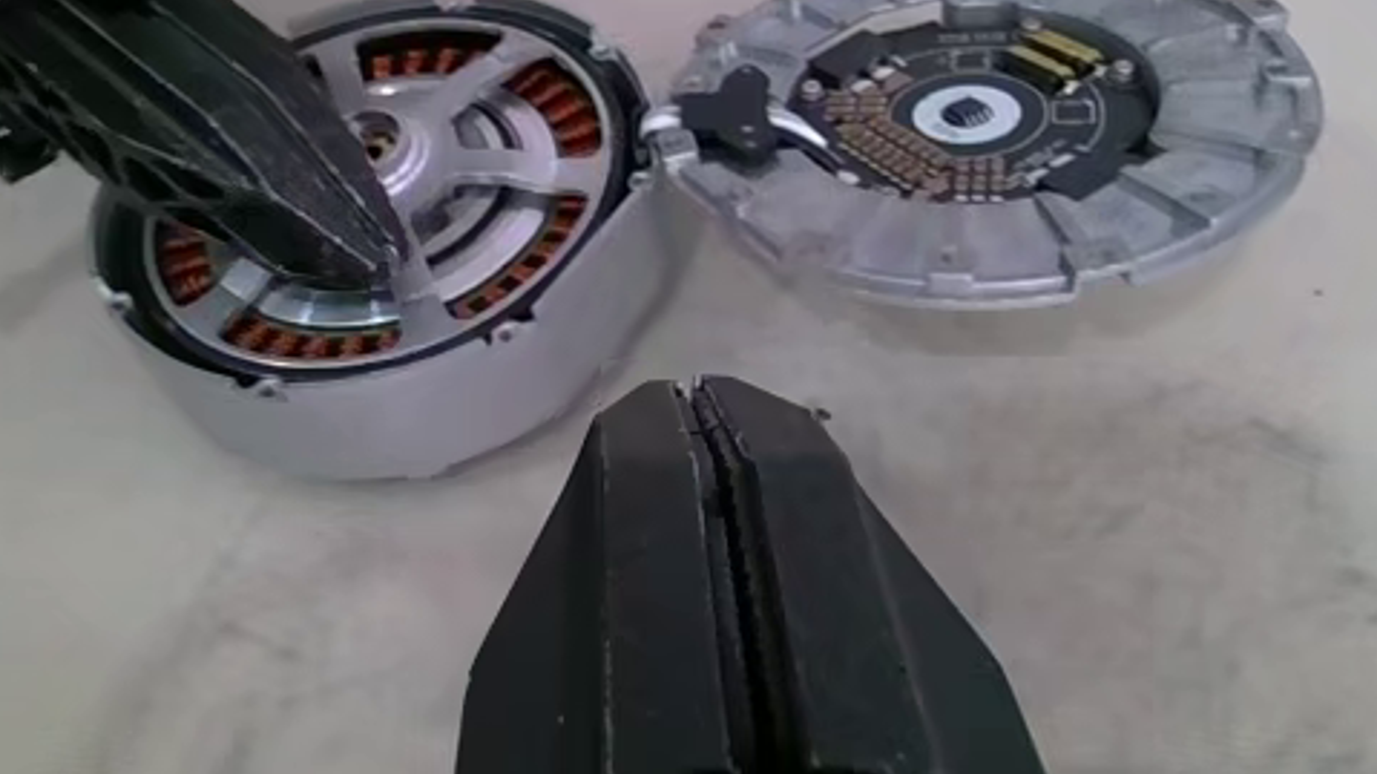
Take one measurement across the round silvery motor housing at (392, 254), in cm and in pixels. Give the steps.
Actual span ≈ 8.7 cm
Opposite edges: (202, 423), (617, 56)
Span in pixels = √((617 - 202)² + (423 - 56)²) = 554 px
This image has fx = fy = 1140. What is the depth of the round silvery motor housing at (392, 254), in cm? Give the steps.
Distance = focal length × actual span / span in pixels = 1140 × 8.7 / 554 = 17.9 cm
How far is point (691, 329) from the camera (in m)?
0.176
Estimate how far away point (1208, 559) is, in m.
0.141
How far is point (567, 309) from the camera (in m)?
0.160
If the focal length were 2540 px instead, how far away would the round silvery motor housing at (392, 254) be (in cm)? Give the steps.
Distance = focal length × actual span / span in pixels = 2540 × 8.7 / 554 = 39.9 cm
